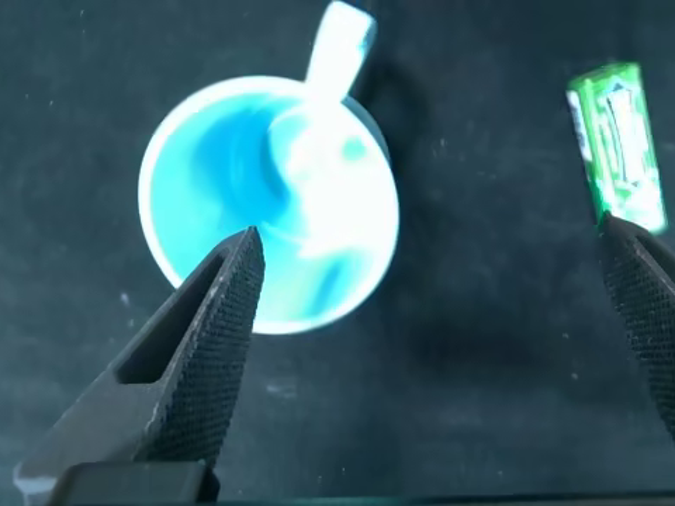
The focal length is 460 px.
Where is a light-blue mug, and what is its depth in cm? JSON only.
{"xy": [267, 152], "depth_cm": 22.4}
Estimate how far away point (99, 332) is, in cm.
25.7
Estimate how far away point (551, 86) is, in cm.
21.7
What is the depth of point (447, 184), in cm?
23.2
